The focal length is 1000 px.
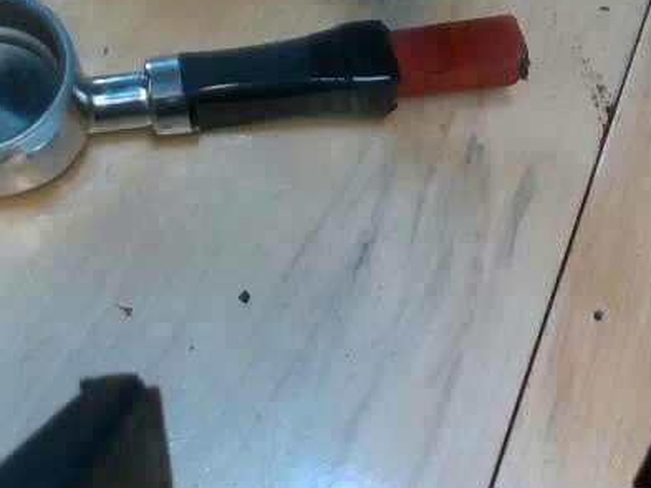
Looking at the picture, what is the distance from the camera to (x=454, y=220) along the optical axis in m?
0.338

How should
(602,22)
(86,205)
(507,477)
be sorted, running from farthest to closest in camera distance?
1. (602,22)
2. (86,205)
3. (507,477)

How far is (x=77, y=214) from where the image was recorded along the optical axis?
331mm

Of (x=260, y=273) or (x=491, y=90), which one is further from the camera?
(x=491, y=90)

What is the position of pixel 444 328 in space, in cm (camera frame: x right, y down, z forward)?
(3.8, 2.7, 32.3)

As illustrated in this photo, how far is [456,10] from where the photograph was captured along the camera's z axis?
1.227 feet

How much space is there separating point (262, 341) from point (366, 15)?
0.132m

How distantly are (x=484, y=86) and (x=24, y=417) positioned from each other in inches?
7.27

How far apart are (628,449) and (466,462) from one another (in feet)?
0.169

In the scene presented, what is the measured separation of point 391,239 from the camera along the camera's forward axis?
334mm

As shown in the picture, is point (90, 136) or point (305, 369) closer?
point (305, 369)

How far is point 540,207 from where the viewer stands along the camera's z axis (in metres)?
0.342

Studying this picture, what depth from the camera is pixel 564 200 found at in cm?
34.4

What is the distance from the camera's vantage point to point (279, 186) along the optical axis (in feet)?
1.115

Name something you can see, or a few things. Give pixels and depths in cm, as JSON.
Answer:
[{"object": "holder", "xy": [197, 83], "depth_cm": 32.8}, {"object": "wooden counter", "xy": [388, 290], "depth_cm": 32.7}, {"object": "dark handle", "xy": [275, 78], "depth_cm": 32.9}]

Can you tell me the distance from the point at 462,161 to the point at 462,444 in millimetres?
99

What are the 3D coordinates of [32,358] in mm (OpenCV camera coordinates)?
(-88, 34, 311)

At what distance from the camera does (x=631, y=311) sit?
1.077 feet
